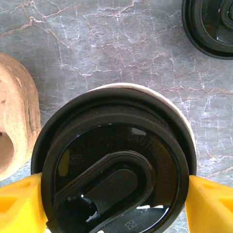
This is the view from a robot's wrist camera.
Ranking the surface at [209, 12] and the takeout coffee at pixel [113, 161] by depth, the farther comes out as the surface at [209, 12].
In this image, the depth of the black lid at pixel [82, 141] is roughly 8.5 cm.
